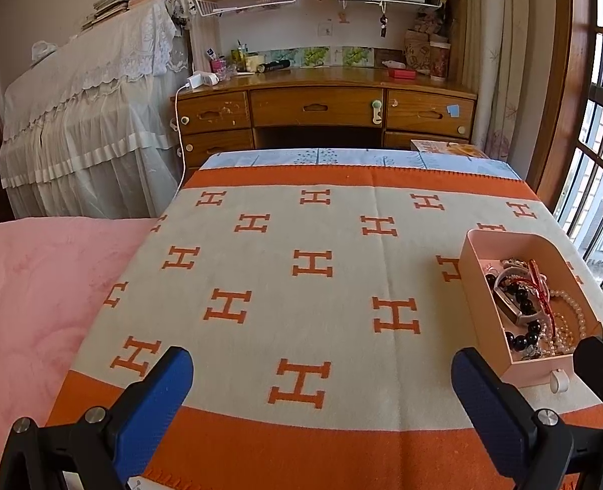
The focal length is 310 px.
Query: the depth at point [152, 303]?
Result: I'd estimate 325 mm.
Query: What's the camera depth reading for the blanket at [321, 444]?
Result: Depth: 199 mm.
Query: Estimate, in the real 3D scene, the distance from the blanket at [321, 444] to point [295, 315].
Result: The distance is about 131 mm.
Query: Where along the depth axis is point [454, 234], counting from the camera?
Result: About 379 mm.
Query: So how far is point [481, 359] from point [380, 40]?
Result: They're about 1603 mm apart.
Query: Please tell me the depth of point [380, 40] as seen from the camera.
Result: Point [380, 40] sits about 1249 mm away.
